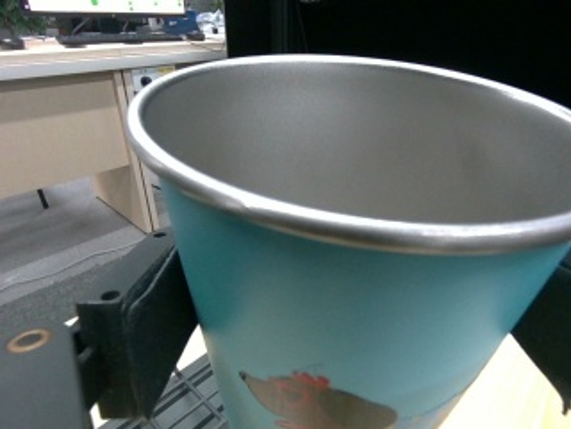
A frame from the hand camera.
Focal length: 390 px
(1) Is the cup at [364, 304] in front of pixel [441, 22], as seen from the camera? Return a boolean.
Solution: True
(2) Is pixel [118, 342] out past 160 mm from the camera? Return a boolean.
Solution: False
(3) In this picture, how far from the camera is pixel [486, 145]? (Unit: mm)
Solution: About 92 mm
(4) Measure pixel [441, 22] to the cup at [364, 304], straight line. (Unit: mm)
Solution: About 906 mm
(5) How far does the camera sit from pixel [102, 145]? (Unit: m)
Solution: About 1.497 m
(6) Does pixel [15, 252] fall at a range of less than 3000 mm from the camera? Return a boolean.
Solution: True
